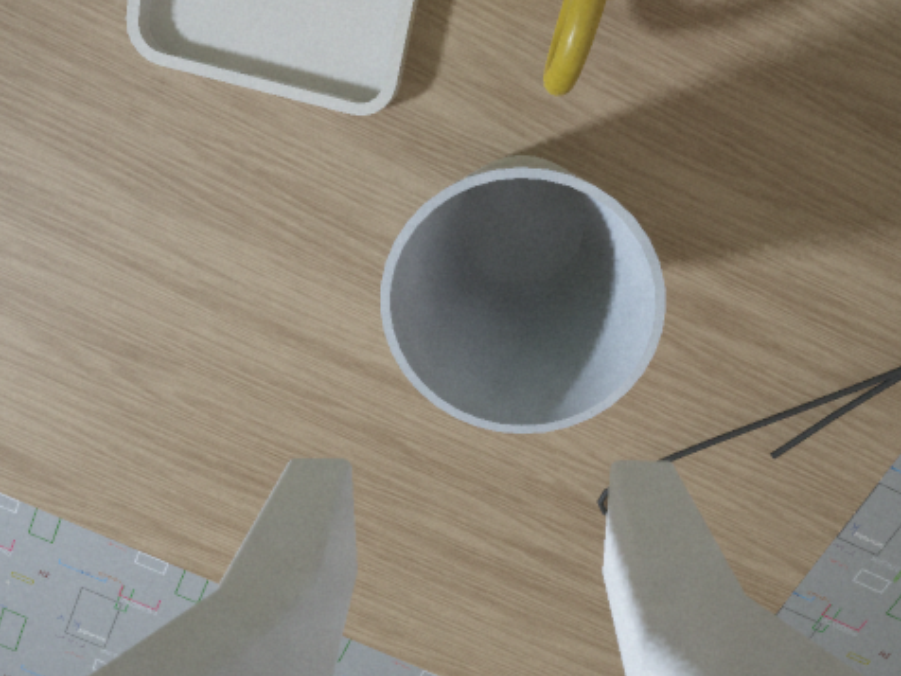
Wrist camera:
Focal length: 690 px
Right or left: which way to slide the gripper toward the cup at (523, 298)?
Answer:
Going by the photo, right.
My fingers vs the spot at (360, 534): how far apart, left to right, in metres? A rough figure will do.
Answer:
From here, 0.06 m to the left.
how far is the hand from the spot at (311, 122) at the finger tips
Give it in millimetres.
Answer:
Estimated at 223 mm.
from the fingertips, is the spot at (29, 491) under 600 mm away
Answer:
Yes.
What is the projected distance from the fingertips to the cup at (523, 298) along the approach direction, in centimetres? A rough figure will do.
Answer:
18 cm more.
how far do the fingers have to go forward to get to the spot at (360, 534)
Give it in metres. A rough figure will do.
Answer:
It's 0.20 m.
